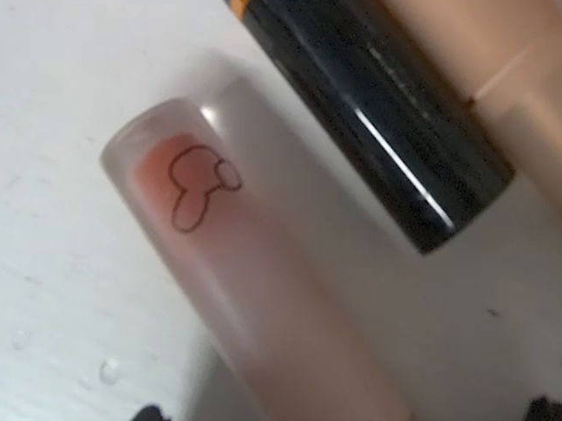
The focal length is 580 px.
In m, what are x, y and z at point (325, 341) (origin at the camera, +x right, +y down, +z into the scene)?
(0.007, 0.018, 0.092)

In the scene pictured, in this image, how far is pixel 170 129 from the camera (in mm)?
97

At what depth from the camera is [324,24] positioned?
86 millimetres

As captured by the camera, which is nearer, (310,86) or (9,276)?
(310,86)

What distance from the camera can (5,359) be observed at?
11.9 cm

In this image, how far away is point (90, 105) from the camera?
11.3 cm

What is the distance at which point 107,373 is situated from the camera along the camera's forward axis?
115 mm

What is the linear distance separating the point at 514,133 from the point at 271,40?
0.040 meters

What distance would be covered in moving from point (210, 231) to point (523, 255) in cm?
5.2

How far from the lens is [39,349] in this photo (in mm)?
117

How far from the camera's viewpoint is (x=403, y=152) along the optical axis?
3.38 inches

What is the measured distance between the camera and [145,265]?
11.2cm

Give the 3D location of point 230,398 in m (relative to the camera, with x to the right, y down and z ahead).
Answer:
(-0.008, 0.029, 0.110)

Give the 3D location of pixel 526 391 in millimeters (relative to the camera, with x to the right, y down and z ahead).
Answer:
(41, 27, 99)

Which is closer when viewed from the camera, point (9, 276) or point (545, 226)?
point (545, 226)

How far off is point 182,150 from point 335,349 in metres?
0.037

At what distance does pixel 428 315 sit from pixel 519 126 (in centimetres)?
3.5

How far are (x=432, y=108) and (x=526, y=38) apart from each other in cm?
1.7

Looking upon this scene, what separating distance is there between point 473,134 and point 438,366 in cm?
3.9

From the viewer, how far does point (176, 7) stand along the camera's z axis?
10.9 cm

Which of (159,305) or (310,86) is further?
(159,305)
